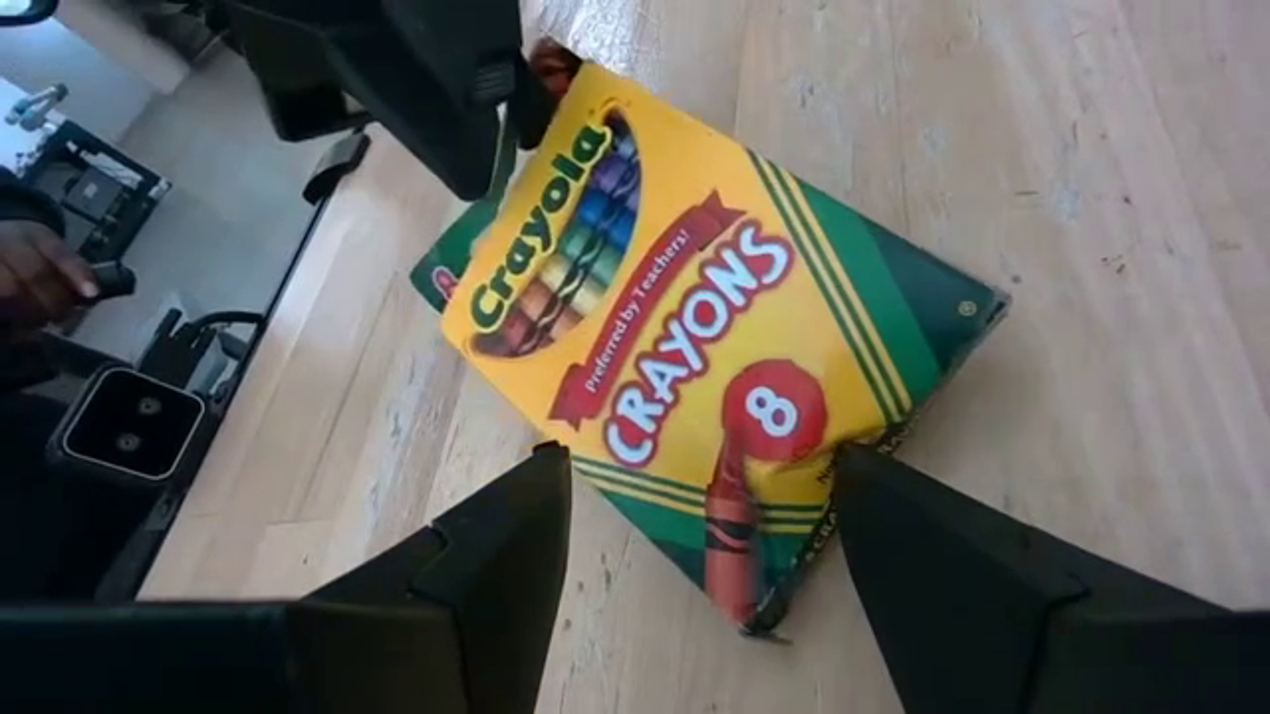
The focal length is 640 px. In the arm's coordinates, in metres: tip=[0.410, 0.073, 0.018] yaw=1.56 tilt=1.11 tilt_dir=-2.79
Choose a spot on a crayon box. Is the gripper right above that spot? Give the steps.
Crayon box: pixel (711, 328)
Where the gripper would land: (714, 480)
Offset right in the image ≈ 0.007 m
Offset up in the image ≈ 0.025 m
Image right, in the arm's axes = (cos(yaw), sin(yaw)) = (cos(1.56), sin(1.56)) = (0.011, 1.000)
Image up, in the arm's axes = (-sin(yaw), cos(yaw)) = (-1.000, 0.011)
Move = offset right × image right + offset up × image up = 0.007 × (0.011, 1.000) + 0.025 × (-1.000, 0.011) = (-0.025, 0.007) m
New position = tip + move = (0.410, 0.073) + (-0.025, 0.007) = (0.385, 0.080) m
Length of the move = √((-0.025)² + 0.007²) = 0.026 m
Lined up (within 0.02 m)? 0.026 ≥ 0.02, so no
